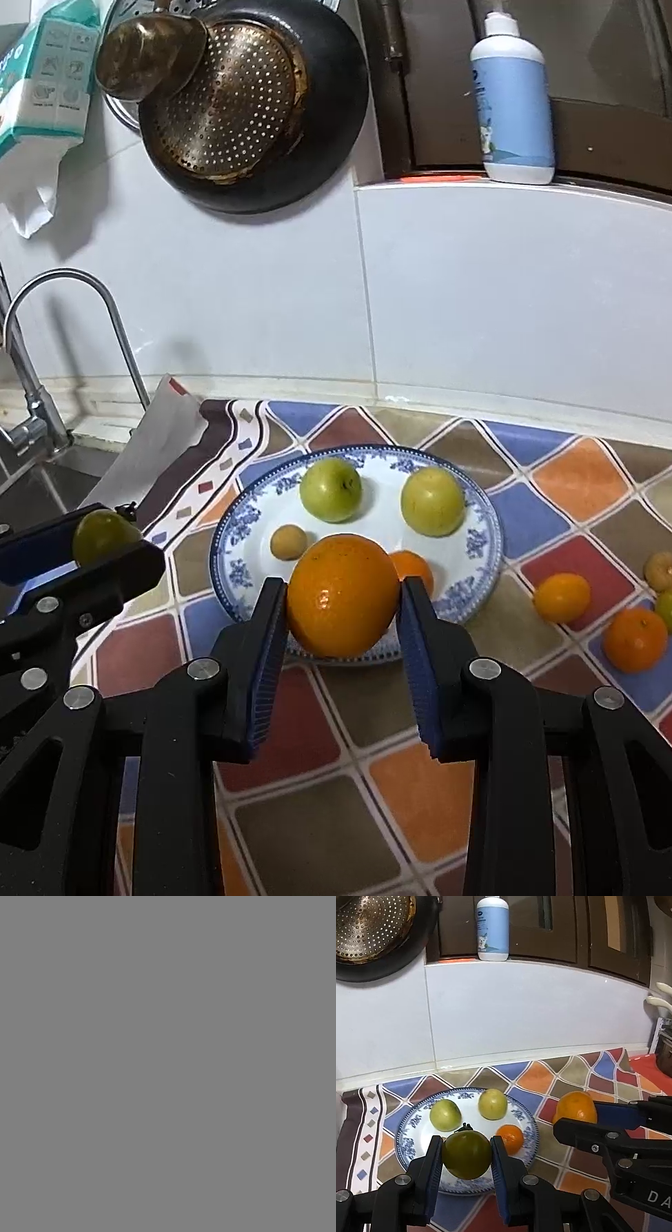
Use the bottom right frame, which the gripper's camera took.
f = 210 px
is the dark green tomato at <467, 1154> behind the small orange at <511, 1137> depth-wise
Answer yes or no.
No.
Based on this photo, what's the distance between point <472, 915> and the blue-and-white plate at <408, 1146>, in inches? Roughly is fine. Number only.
18
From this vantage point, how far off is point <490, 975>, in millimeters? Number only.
352
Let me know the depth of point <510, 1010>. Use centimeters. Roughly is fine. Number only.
40
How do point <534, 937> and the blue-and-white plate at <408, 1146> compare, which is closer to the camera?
blue-and-white plate at <408, 1146>
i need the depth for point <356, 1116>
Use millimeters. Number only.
303
